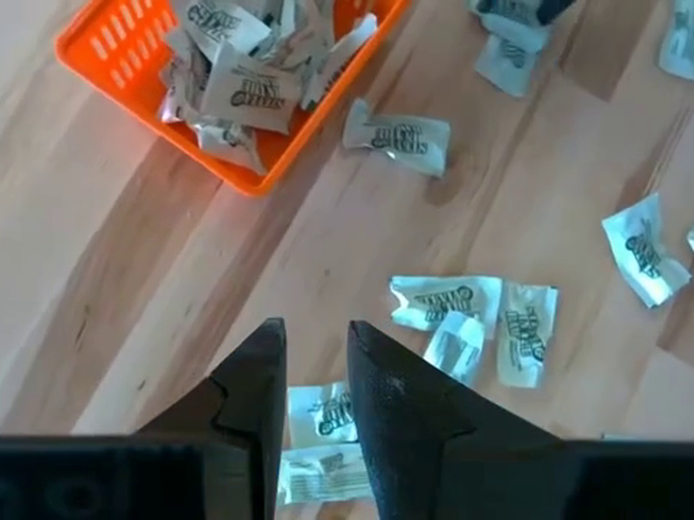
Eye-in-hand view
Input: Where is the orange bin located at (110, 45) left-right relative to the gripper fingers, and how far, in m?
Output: left: 0.093
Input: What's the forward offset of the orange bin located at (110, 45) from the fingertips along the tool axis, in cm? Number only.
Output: 15.2
